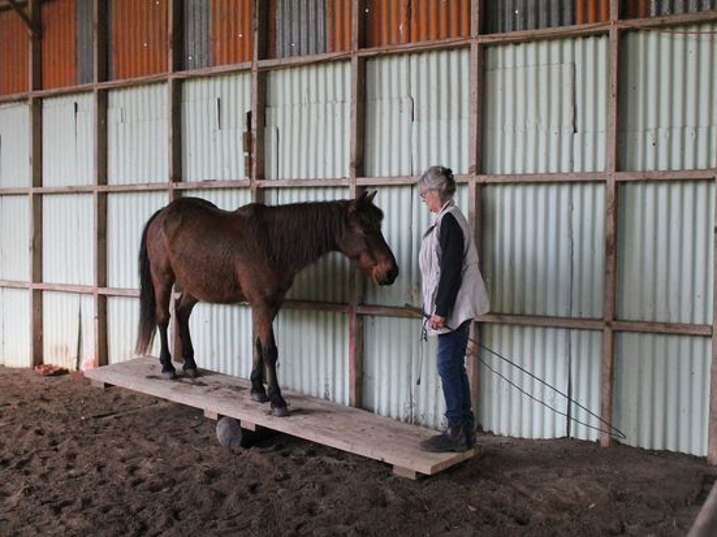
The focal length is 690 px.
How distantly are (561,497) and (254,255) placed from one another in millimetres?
2620

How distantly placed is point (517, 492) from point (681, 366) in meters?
1.36

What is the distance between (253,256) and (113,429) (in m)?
1.77

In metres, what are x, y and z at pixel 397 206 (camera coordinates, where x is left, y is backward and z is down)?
(-0.30, -5.26, -0.48)

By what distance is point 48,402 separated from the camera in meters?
6.16

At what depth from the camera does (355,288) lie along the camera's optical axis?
5391 millimetres

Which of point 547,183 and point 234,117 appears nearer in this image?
point 547,183

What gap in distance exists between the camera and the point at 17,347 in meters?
7.86

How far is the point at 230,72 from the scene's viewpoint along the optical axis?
6.08 m

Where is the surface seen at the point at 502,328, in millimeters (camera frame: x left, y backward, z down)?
(-1026, -4862, 425)

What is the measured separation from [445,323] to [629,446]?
1616 millimetres

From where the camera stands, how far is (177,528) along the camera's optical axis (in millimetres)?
3579

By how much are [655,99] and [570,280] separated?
4.15 feet

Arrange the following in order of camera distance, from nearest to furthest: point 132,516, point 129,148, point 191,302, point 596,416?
1. point 132,516
2. point 596,416
3. point 191,302
4. point 129,148

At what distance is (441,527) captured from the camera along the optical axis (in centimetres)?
351

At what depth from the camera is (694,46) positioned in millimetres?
4186

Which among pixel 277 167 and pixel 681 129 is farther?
pixel 277 167

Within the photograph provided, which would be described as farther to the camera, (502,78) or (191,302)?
(191,302)

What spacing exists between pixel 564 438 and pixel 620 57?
8.32 ft

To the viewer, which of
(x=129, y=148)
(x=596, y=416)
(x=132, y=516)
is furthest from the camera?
(x=129, y=148)

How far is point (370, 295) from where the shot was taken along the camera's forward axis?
5413mm

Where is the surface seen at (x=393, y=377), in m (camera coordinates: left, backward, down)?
(-0.27, -5.35, 0.85)

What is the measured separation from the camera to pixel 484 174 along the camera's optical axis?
485cm
